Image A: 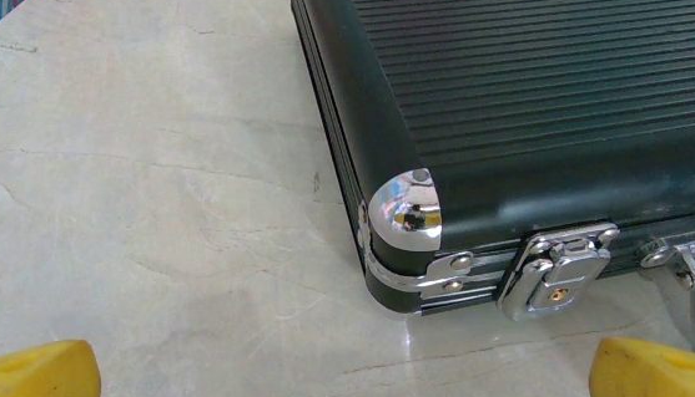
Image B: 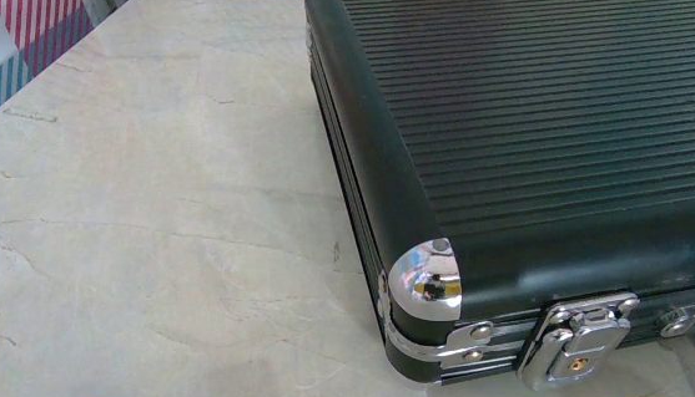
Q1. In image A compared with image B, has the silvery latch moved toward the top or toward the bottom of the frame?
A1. Toward the top.

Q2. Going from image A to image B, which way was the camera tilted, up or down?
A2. Up.

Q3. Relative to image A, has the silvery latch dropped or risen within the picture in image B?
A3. Dropped.

